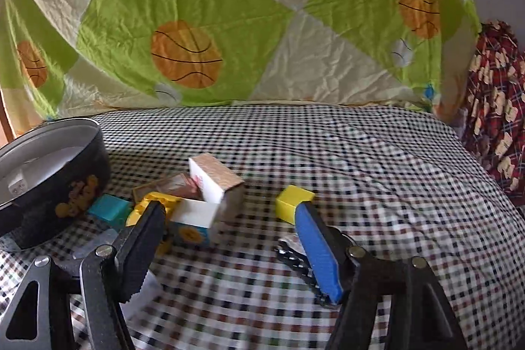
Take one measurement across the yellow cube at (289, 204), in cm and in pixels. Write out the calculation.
Physical size ≈ 3.8 cm
Edges: (279, 218), (302, 188)
Size in the image = √((302 − 279)² + (218 − 188)²) = 38 px
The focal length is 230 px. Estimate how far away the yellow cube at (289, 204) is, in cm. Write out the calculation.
Depth = focal length × physical size / size in the image = 230 × 3.8 / 38 = 23.0 cm
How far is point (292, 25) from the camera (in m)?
0.409
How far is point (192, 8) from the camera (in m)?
0.412
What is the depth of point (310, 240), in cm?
9.0
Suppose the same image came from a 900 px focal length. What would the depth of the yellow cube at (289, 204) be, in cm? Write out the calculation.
Depth = focal length × physical size / size in the image = 900 × 3.8 / 38 = 90.0 cm
